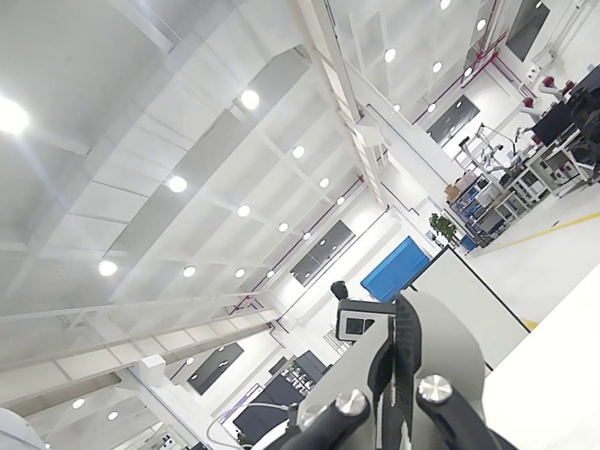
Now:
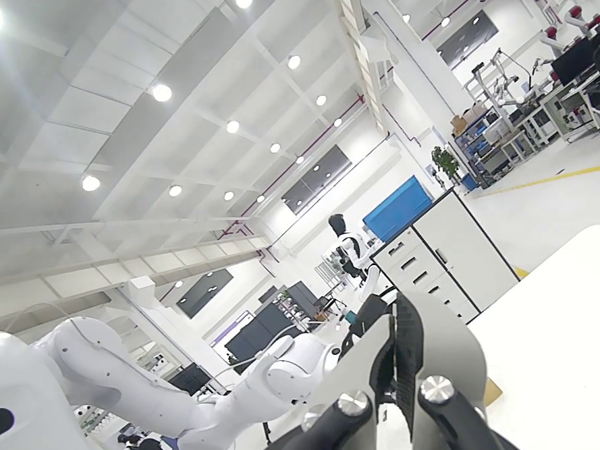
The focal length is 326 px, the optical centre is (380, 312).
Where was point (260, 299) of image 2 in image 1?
[270, 371]
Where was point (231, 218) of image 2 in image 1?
[242, 293]
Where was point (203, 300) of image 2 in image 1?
[214, 376]
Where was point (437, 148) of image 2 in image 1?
[433, 214]
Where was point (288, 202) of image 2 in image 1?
[297, 275]
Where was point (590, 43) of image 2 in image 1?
[566, 106]
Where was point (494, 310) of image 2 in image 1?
[505, 364]
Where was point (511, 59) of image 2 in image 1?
[495, 131]
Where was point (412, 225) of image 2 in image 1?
[412, 283]
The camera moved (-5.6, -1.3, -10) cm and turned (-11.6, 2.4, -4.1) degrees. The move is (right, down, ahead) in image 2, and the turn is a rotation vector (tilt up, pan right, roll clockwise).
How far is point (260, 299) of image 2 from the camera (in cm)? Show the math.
In image 1: (270, 371)
Lens distortion: small
With the camera's turn undone = (270, 371) rotated by (11.6, -2.4, 4.1) degrees = (255, 296)
Shift in x = 255 - 260 = -5 px, too small to triangulate
Estimated depth ≈ 595.4 cm
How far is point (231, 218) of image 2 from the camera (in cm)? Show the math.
In image 1: (242, 293)
Lens distortion: small
With the camera's turn undone = (242, 293) rotated by (11.6, -2.4, 4.1) degrees = (224, 213)
Shift in x = 224 - 231 = -7 px, too small to triangulate
Estimated depth ≈ 606.5 cm
